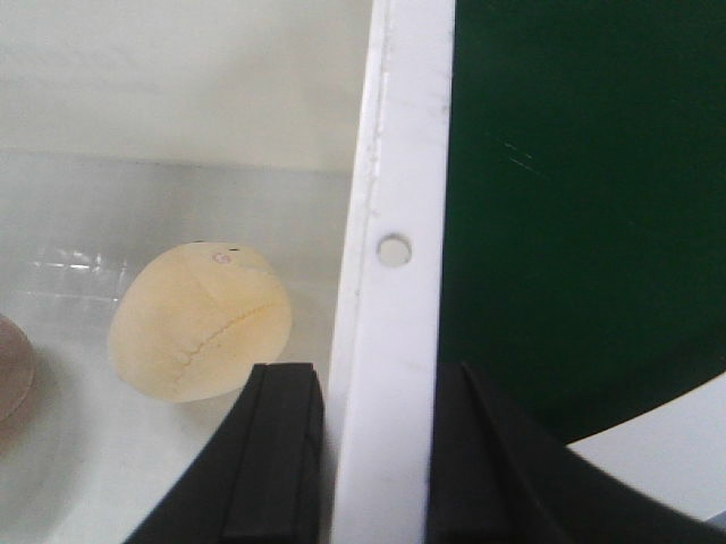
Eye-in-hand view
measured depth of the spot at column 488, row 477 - 7.8 centimetres
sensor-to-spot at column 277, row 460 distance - 8.3 centimetres
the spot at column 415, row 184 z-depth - 10.9 centimetres
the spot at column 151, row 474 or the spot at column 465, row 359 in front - The spot at column 151, row 474
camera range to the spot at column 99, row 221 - 36.2 centimetres
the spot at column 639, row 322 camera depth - 38.2 centimetres
